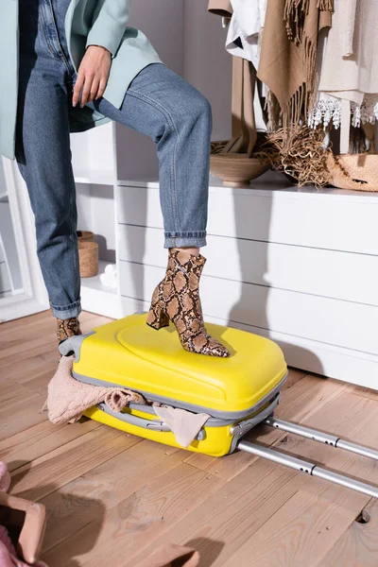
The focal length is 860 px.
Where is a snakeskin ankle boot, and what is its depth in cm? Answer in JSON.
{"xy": [183, 304], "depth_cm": 199.8}
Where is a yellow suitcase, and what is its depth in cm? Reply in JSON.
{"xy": [182, 380], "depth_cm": 193.1}
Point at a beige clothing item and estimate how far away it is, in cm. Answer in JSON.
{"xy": [81, 395], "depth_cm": 205.4}
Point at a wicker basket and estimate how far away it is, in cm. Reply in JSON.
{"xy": [88, 259], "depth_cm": 303.0}
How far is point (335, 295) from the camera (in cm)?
230.4
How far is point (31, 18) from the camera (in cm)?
201.3
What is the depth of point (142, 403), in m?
1.999
